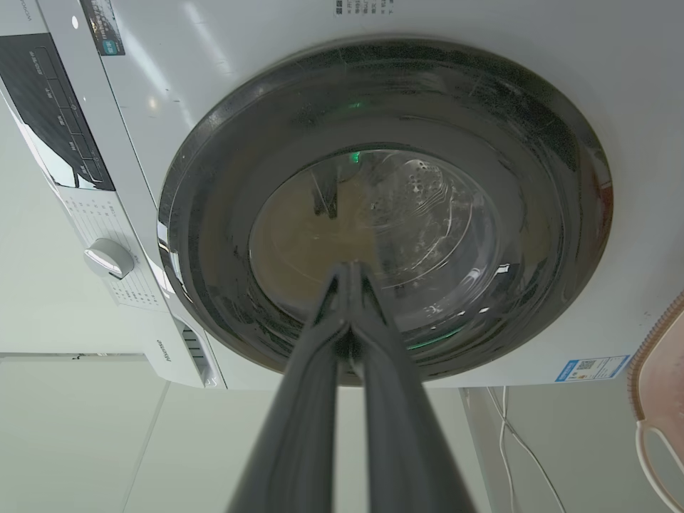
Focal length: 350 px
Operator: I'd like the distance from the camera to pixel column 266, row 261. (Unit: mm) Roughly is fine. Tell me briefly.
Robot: About 448 mm from the camera.
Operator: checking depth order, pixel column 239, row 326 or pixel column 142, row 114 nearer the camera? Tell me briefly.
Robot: Closer: pixel column 142, row 114
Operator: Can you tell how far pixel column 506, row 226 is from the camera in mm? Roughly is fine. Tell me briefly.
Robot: Estimated at 389 mm.
